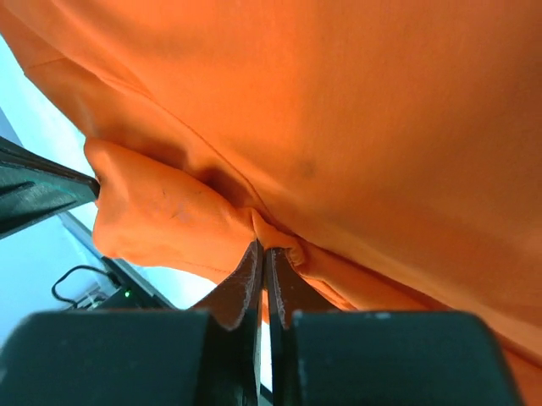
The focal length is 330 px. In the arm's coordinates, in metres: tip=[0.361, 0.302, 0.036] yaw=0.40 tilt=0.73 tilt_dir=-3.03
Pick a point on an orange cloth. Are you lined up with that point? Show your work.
Orange cloth: pixel (362, 135)
Going straight down, the gripper lands at: (279, 238)
Gap right in the image ≈ 0.027 m
Gap up in the image ≈ 0.059 m
Image right, in the arm's axes = (cos(yaw), sin(yaw)) = (cos(0.40), sin(0.40)) = (0.921, 0.389)
Image up, in the arm's axes = (-sin(yaw), cos(yaw)) = (-0.389, 0.921)
Move = gap right × image right + gap up × image up = 0.027 × (0.921, 0.389) + 0.059 × (-0.389, 0.921) = (0.002, 0.065) m
New position = tip + move = (0.361, 0.302) + (0.002, 0.065) = (0.363, 0.367) m
Length of the move = √(0.002² + 0.065²) = 0.065 m
Lined up (within 0.02 m)? 0.065 ≥ 0.02, so no
